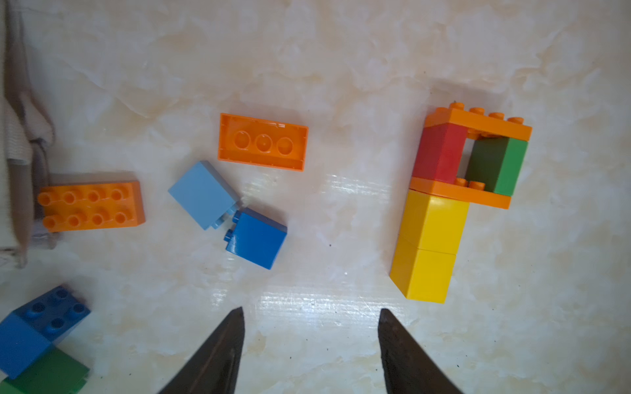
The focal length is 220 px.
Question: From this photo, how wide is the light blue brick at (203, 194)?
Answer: 3.9 centimetres

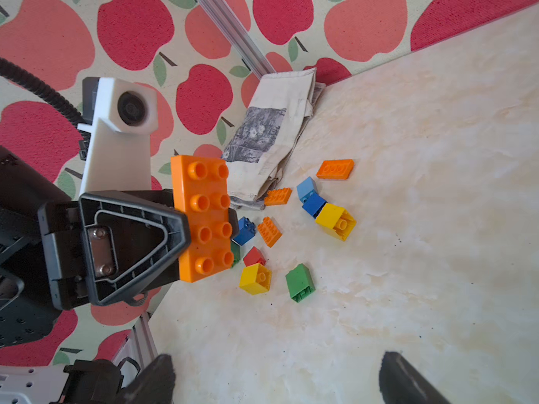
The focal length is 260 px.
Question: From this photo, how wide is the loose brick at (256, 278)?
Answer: 4.9 centimetres

